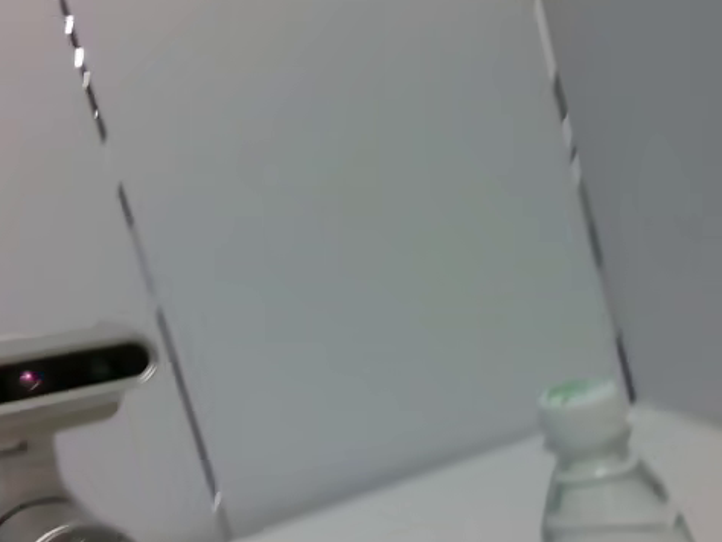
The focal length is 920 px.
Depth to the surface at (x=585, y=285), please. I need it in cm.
85.5cm
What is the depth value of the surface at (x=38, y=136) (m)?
0.751m
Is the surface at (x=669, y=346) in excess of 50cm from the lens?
yes
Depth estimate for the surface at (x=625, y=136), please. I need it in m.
0.760m
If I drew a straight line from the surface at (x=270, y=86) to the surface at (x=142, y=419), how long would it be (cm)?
29.8cm
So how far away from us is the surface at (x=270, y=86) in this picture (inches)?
30.9in
